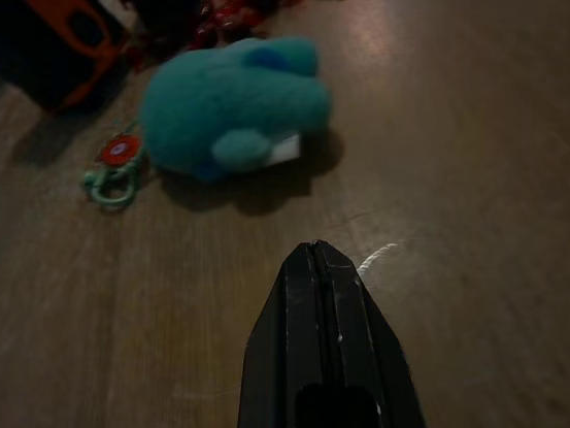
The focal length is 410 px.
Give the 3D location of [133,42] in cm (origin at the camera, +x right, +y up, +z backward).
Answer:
(-11.8, 13.3, -32.0)

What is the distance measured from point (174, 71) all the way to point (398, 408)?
177mm

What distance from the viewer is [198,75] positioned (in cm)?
18.5

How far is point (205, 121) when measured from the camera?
179 mm

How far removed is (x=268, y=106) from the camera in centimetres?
17.5

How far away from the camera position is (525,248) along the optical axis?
5.29 inches

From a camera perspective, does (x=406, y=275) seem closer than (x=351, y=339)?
No

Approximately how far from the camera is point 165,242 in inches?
7.54

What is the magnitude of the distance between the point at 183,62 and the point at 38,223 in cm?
12.7

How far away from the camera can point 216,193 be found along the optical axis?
19.9cm

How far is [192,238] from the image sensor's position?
18.7cm

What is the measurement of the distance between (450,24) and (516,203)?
11.8 centimetres

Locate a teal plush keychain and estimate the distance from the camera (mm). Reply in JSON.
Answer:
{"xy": [231, 110], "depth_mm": 177}

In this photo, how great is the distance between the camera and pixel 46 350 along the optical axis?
178 mm

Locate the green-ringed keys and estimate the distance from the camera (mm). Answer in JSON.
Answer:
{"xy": [113, 170], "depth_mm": 229}

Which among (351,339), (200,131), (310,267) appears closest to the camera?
(351,339)

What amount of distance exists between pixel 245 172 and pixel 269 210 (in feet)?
0.097

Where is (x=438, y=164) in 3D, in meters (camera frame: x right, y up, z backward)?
(0.061, 0.020, -0.165)

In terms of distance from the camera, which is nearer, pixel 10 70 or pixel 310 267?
pixel 310 267
